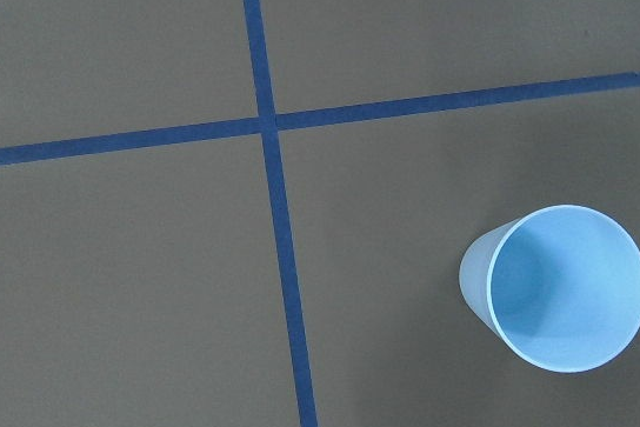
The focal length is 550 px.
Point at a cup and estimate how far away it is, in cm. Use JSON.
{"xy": [553, 280], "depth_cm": 31.8}
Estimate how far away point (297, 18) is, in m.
0.33
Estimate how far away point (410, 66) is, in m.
0.34
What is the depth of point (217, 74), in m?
0.33
